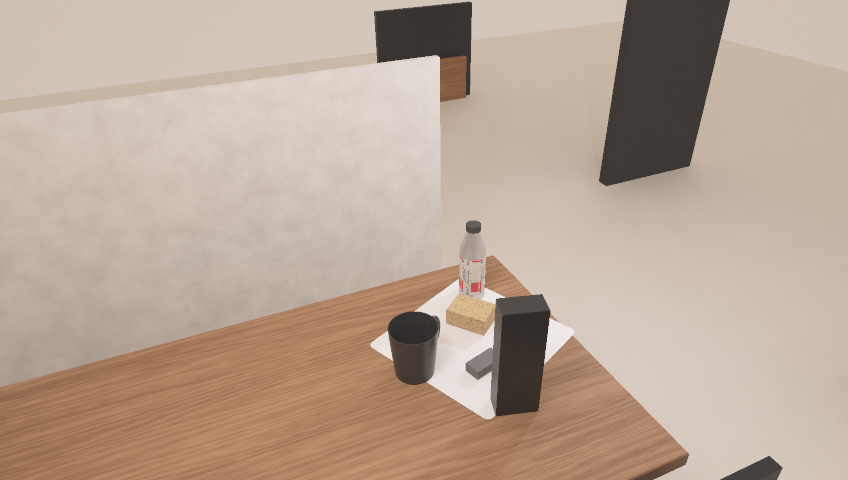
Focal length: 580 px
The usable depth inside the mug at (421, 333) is 97 mm.
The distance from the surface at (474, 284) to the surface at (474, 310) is 75 mm.
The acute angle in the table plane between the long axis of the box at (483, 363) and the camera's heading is 51 deg.
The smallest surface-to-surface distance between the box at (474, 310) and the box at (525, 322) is 155 mm.
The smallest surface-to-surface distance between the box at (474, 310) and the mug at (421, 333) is 68 mm.
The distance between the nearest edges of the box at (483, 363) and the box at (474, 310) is 51 mm.
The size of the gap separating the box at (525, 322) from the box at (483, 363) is 45 mm.
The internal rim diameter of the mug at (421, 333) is 85 mm.
